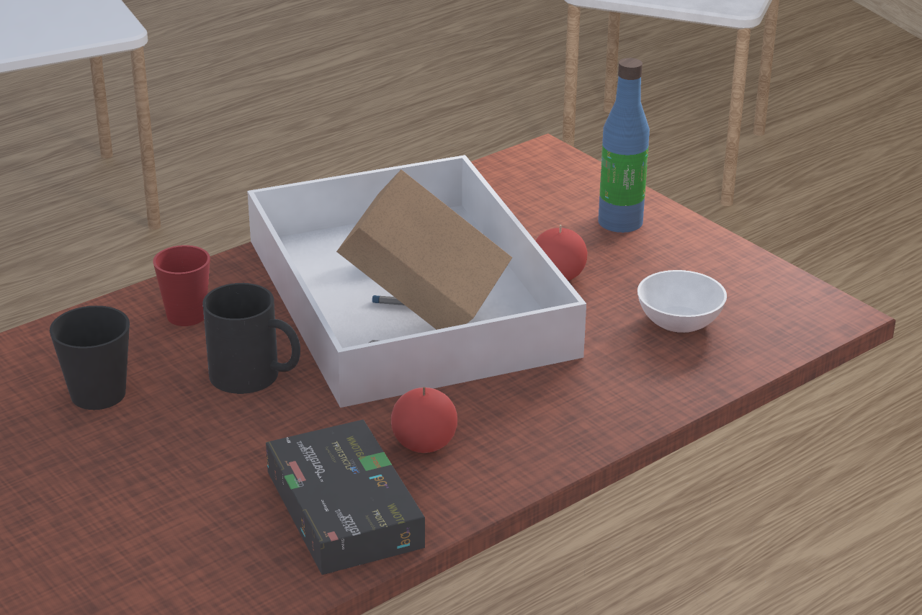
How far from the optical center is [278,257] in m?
2.126

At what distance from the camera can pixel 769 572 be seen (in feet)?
9.420

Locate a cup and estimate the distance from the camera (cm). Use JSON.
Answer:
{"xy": [183, 282], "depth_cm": 205.6}

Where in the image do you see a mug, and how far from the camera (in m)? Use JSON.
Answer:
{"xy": [244, 338], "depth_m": 1.940}

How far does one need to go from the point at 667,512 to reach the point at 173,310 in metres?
1.210

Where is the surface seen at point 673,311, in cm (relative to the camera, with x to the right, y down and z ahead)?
(26.0, 0.5, 212.6)

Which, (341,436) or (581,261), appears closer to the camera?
(341,436)

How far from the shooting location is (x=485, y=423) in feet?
6.342

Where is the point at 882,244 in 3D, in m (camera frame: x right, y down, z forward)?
(0.923, -0.138, 3.797)

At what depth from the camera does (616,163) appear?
7.377 feet

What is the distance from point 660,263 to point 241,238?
173.8cm

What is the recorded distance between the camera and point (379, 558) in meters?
1.732

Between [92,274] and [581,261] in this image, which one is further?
[92,274]

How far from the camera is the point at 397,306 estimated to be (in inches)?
84.01

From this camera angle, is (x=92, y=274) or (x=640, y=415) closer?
(x=640, y=415)

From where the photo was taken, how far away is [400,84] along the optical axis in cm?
448.3

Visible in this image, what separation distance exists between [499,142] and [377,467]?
8.148ft

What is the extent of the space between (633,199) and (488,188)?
19.5 cm

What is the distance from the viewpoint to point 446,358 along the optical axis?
197.4cm
